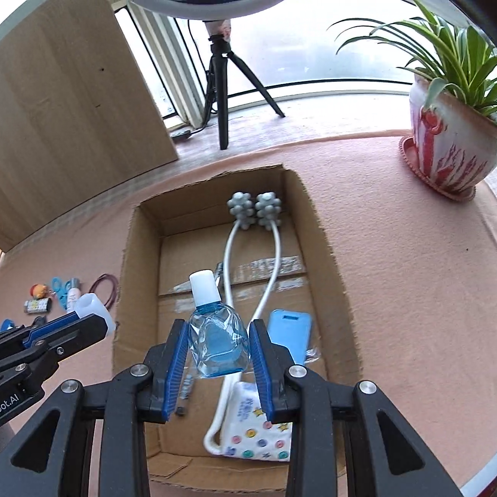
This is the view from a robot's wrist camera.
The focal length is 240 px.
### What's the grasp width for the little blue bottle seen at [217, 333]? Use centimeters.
~2.6 centimeters

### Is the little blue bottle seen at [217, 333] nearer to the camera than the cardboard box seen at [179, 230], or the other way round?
the little blue bottle

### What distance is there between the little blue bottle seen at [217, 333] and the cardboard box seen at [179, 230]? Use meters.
~0.185 meters

